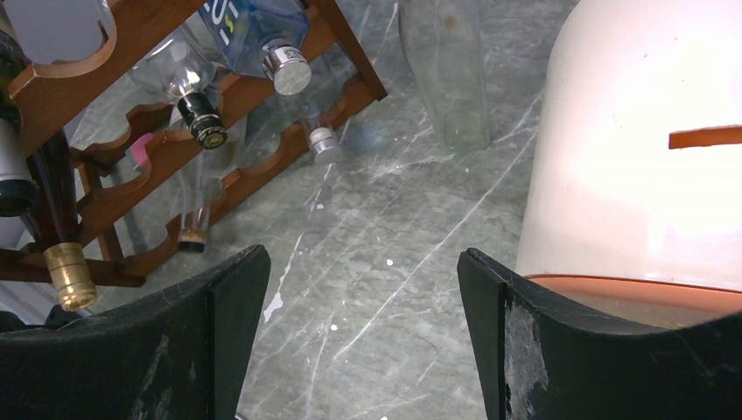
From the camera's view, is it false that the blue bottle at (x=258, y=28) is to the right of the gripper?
yes
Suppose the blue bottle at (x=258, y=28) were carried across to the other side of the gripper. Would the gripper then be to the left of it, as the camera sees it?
yes
